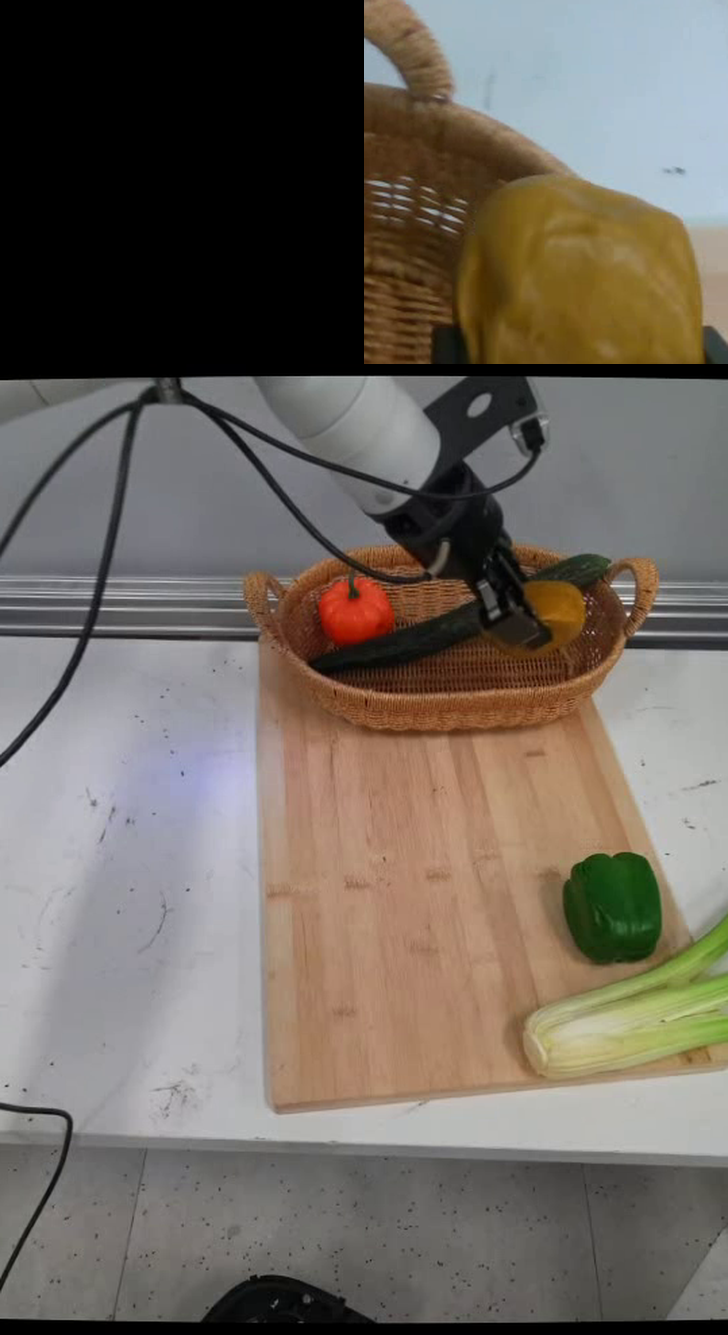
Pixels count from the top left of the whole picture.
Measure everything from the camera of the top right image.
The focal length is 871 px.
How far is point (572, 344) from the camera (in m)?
0.152
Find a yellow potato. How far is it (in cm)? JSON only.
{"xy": [581, 334], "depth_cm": 15.2}
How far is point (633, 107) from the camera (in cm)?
39.7
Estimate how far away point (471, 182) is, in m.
0.322
